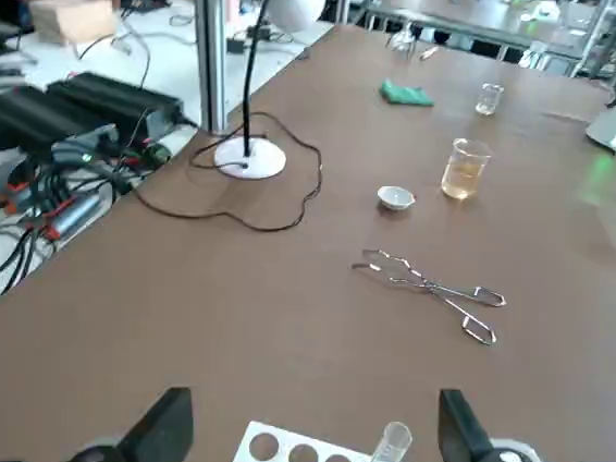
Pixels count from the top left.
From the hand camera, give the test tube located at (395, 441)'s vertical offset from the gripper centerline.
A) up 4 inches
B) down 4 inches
B
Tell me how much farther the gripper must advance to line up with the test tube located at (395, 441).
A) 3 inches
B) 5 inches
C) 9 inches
B
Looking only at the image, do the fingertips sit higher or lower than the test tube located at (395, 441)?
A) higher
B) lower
A
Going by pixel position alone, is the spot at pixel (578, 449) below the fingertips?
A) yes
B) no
A
